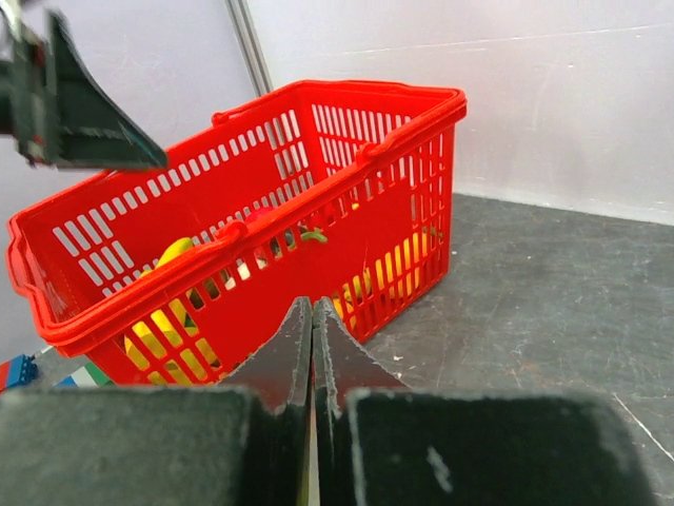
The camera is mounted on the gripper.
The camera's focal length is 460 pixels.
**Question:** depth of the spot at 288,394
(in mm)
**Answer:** 74 millimetres or so.

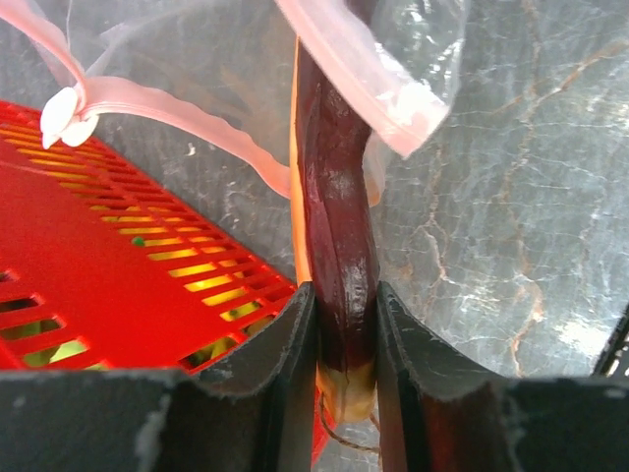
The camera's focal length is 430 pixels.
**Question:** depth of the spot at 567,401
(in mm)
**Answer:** 31 millimetres or so.

